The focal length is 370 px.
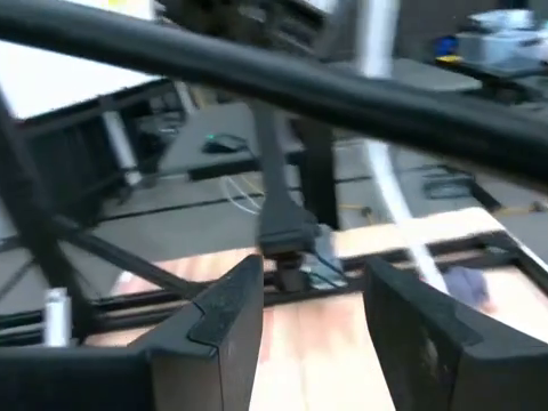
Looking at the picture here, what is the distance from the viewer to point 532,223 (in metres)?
1.941

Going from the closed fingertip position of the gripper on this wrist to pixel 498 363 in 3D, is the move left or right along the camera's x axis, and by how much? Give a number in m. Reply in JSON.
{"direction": "right", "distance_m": 0.018}

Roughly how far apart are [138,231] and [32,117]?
3.135ft

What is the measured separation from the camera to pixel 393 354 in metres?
0.083

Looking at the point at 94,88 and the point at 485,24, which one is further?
the point at 94,88

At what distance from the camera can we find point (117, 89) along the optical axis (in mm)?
2733

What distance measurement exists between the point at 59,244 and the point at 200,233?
6.119 feet

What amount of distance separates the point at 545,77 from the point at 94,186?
111.93 inches

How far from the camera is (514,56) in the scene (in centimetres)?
180.4

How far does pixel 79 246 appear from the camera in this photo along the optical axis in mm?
553

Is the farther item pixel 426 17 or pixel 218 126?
pixel 426 17

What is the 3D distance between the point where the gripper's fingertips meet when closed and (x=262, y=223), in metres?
0.448

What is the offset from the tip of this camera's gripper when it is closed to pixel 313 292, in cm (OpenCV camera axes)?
(5.3, 12.6, 50.1)

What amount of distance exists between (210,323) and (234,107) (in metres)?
1.280

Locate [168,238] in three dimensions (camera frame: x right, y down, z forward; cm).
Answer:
(-69.0, 21.3, 243.0)

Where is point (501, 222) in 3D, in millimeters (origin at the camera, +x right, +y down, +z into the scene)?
(1253, 91, 2000)

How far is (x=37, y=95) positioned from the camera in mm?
2274

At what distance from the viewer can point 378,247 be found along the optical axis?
27.53 inches

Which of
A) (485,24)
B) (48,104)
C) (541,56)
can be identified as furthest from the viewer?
(48,104)

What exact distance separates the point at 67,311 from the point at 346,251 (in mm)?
489

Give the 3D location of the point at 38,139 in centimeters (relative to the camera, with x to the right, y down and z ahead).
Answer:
(-149.3, -41.5, 234.7)

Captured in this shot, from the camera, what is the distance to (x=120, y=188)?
3073 mm

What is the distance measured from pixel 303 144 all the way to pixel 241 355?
0.857 m

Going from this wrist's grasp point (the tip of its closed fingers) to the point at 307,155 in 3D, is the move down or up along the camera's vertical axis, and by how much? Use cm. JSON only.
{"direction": "up", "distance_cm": 14.2}

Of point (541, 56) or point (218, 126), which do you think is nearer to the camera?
point (218, 126)

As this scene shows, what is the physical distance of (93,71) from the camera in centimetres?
255.9

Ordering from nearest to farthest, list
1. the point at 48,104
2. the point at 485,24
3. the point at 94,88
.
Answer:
1. the point at 485,24
2. the point at 48,104
3. the point at 94,88
